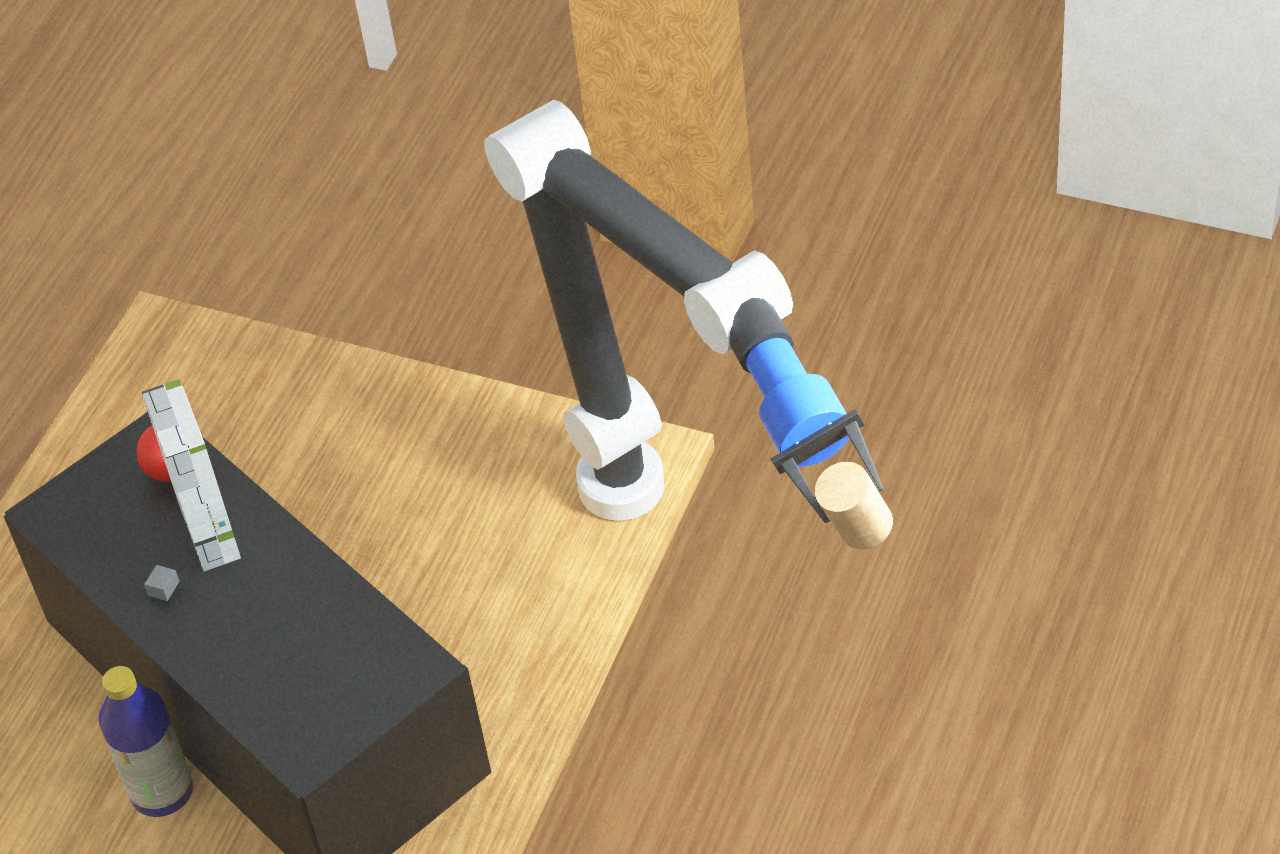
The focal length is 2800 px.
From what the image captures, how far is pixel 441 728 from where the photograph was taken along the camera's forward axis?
2651mm

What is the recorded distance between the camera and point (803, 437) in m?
2.510

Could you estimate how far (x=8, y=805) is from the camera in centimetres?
278.6

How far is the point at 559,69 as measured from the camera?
14.527 ft

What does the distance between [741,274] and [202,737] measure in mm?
686

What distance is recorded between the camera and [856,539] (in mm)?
2470

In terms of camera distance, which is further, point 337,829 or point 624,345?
point 624,345

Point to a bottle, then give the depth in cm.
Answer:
(143, 745), 266.9 cm

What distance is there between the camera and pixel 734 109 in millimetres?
3950

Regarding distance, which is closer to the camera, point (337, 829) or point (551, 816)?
point (337, 829)

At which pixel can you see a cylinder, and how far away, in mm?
(853, 505), 2426 mm

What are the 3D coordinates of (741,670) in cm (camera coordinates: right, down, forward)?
(13.3, 31.9, 366.0)

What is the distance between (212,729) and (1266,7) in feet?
6.115

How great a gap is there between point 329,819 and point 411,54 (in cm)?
211.4

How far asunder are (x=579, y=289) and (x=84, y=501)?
54.0 centimetres

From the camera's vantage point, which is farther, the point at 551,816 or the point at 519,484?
the point at 551,816

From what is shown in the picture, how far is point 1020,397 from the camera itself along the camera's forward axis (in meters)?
3.918

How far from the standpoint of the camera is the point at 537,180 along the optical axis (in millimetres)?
2646

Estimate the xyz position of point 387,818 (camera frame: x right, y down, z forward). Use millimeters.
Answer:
(-241, 374, 2671)
